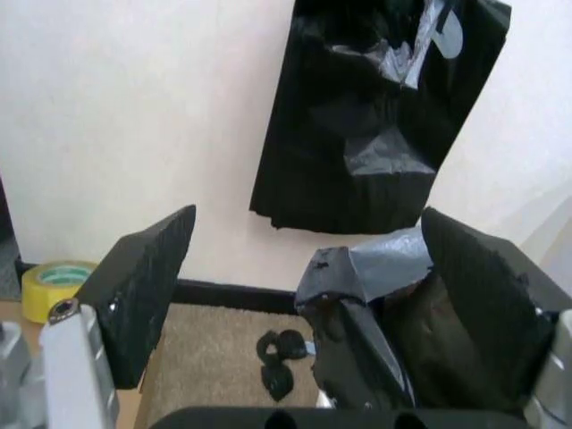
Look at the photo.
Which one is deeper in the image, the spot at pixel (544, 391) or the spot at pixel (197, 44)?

spot at pixel (197, 44)

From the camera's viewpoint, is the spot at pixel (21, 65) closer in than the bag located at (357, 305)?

No

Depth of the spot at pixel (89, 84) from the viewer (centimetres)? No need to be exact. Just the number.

44

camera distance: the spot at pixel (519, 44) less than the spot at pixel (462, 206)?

Yes

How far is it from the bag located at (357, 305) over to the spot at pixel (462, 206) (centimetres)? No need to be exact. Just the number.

44

